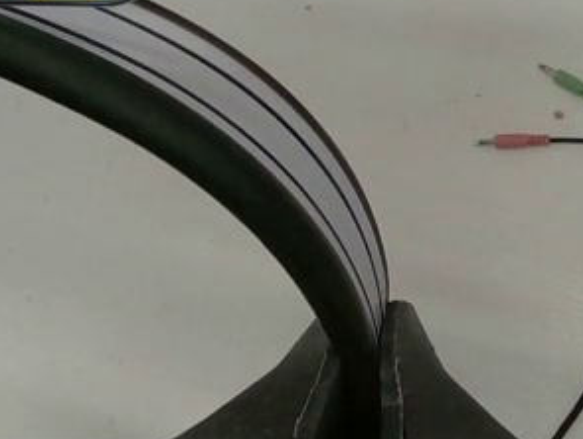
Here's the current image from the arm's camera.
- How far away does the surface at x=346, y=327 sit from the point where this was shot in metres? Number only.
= 0.107
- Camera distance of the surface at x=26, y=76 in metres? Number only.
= 0.096
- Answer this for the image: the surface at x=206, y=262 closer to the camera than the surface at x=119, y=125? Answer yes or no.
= no
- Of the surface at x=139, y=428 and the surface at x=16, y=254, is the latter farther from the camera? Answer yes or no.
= yes
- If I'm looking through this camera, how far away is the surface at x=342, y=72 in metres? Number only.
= 0.553
